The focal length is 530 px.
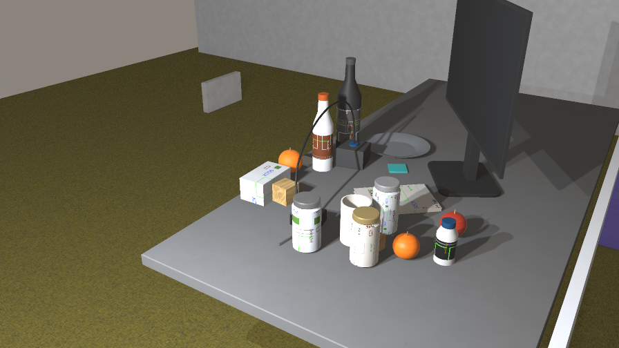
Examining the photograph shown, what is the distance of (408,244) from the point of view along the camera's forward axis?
45.36 inches

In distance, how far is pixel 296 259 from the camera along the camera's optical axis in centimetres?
117.9

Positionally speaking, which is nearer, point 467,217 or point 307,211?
point 307,211

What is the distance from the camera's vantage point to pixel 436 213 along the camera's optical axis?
136.8cm

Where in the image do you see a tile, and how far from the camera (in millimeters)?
[397,168], 1600 millimeters

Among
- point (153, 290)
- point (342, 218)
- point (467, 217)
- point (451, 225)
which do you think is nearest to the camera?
point (451, 225)

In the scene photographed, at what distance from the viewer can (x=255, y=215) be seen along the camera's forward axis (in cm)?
135.2

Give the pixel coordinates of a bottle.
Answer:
(445,242)

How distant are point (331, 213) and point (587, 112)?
1.291 metres

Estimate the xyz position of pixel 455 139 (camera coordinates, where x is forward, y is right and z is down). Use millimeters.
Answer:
(1818, 498, -117)

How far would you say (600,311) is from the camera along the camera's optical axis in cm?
232.4

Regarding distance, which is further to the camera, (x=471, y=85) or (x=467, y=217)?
(x=471, y=85)

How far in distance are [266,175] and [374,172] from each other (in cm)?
34.9

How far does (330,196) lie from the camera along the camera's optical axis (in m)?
1.447

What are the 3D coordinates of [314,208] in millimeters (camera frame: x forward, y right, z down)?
(1157, 11, 76)

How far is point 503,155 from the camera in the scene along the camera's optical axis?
1189mm

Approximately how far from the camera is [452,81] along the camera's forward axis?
1.649 metres

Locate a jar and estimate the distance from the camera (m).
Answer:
[387,202], 1.225 m

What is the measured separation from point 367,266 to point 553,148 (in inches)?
37.38

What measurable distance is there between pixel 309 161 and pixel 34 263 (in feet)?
5.718
